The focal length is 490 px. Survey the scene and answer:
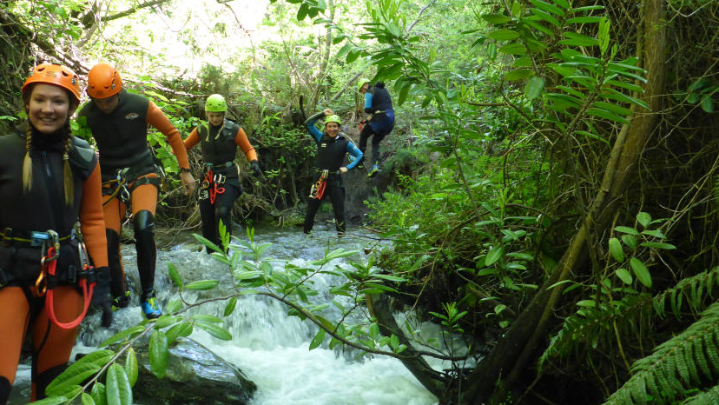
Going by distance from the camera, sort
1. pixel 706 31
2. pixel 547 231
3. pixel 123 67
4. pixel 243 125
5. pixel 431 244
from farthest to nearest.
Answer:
pixel 243 125 → pixel 123 67 → pixel 431 244 → pixel 547 231 → pixel 706 31

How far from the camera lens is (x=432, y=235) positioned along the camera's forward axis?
150 inches

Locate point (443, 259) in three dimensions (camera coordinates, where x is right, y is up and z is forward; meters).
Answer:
(0.61, -0.42, 3.56)

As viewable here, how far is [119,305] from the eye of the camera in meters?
5.40

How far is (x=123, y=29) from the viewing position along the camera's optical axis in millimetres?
8906

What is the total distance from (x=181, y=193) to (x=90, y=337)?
5280 millimetres

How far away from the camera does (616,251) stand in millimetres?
1958

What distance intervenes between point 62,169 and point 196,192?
7.19 metres

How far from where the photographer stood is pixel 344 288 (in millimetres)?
2282

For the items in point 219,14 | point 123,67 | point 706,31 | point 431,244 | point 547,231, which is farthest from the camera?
point 219,14

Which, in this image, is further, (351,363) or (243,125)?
(243,125)

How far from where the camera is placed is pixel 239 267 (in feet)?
6.56

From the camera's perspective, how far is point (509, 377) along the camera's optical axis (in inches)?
119

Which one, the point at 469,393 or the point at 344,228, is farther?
the point at 344,228

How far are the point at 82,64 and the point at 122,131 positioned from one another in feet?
10.5

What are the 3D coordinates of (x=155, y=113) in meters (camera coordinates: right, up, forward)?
(-2.05, 0.90, 4.87)

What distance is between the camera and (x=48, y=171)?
2.76 meters

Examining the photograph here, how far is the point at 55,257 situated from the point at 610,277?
2.98 metres

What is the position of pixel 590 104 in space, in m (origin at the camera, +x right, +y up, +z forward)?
(0.82, 0.35, 1.74)

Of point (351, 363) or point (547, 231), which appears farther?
point (351, 363)

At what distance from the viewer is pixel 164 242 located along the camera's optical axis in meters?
9.13

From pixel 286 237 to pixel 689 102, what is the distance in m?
8.56

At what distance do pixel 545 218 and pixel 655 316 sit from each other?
2.42 ft
